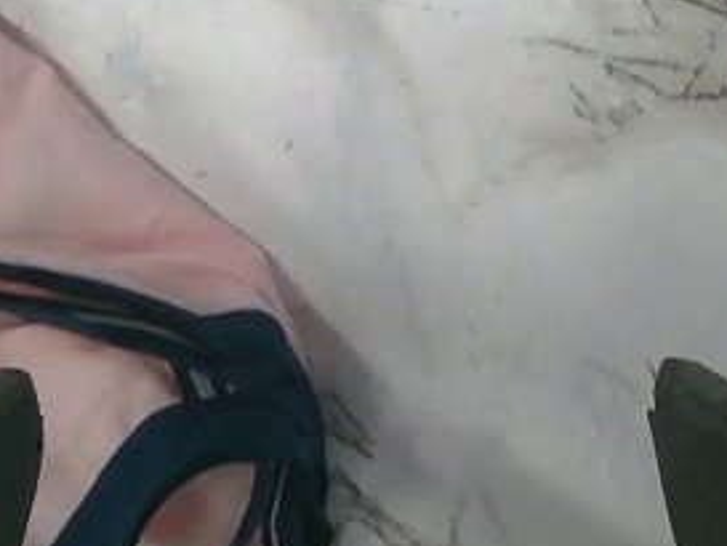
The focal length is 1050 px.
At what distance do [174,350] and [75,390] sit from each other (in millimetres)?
27

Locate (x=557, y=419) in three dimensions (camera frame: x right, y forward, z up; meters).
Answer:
(0.040, 0.213, -0.030)

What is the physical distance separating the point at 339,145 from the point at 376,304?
3.6cm

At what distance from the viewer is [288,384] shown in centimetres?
21.5

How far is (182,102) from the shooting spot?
24.4cm

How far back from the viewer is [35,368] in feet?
0.731

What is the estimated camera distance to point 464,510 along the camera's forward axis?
22.4 centimetres

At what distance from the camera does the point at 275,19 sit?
0.759 ft

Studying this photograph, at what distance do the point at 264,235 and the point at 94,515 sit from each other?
72 mm

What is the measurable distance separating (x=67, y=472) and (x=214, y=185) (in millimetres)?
72

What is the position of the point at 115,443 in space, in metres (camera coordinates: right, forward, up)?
(-0.049, 0.207, -0.033)

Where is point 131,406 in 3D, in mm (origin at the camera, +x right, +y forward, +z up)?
(-46, 211, -26)

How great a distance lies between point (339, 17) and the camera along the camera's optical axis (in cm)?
22.5

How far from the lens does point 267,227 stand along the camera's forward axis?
23.7cm

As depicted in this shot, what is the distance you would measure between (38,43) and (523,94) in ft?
0.411

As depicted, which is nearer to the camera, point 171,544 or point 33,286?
point 33,286

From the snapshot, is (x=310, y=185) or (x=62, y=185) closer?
(x=310, y=185)

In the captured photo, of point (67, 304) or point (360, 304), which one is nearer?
point (67, 304)

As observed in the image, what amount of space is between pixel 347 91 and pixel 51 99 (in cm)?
7.8

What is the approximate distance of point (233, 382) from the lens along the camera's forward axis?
0.207 metres

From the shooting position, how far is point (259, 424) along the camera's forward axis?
20.7 centimetres

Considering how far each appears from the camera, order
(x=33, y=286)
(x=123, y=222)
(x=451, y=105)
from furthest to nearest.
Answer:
(x=123, y=222) → (x=451, y=105) → (x=33, y=286)

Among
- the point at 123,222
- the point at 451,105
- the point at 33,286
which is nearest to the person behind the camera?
the point at 33,286
